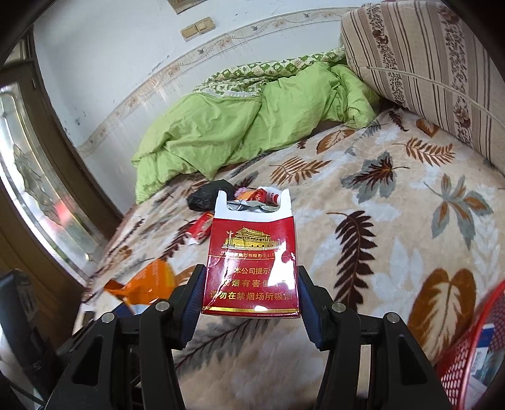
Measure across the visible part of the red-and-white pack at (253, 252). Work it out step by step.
Actual span ≈ 5.3 cm
Endpoints: (208, 252), (295, 253)
Apparent span = √((295 − 208)² + (253 − 252)²) = 87 px
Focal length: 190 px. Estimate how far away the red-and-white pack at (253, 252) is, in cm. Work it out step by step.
Depth = focal length × actual span ÷ apparent span = 190 × 5.3 ÷ 87 = 11.6 cm
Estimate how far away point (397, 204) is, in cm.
23.8
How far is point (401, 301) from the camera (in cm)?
14.4
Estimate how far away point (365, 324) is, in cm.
6.6
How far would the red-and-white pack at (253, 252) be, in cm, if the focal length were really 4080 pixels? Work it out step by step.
Depth = focal length × actual span ÷ apparent span = 4080 × 5.3 ÷ 87 = 248.6 cm
